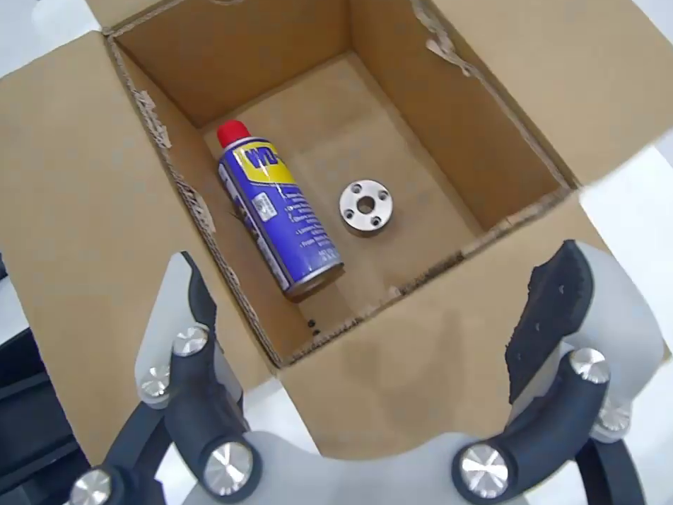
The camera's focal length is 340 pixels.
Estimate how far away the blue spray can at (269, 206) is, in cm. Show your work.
Real span: about 6.3 cm
Endpoints: (244, 222), (300, 189)
Span in pixels = sqrt((300 - 244)^2 + (222 - 189)^2) = 65 px
Distance from the camera = focal length * real span / span in pixels = 340 * 6.3 / 65 = 33.0 cm
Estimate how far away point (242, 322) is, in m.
0.21
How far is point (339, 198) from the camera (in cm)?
39.0
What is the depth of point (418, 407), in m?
0.21
